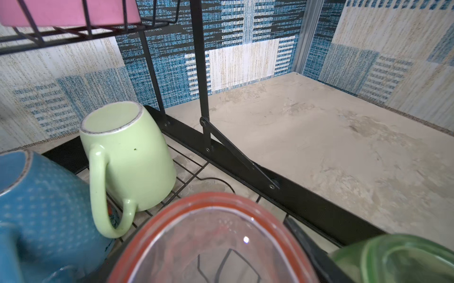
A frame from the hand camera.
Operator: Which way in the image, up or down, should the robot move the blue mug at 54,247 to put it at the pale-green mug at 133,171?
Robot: up
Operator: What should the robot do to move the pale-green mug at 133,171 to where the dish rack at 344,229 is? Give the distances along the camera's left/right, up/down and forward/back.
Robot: right: 8.3 in, then down: 2.2 in, then forward: 0.2 in
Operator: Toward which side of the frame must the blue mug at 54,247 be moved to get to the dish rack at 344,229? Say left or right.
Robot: right
